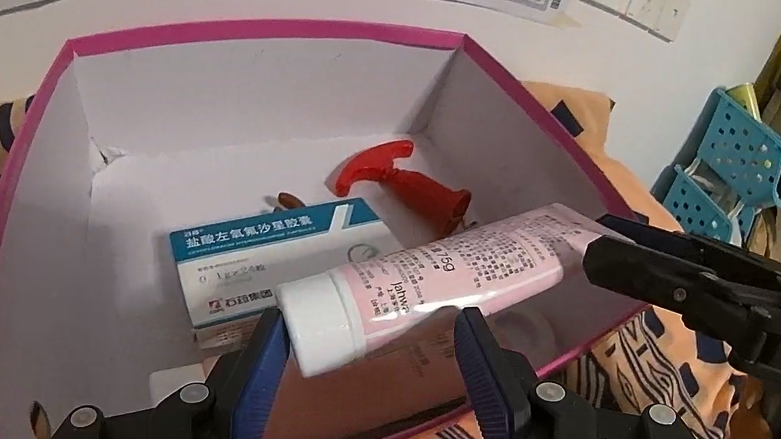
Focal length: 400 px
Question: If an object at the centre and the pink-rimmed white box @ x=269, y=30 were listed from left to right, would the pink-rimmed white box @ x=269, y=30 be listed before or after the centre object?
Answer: before

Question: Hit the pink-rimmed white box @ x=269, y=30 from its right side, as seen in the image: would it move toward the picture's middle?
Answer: no

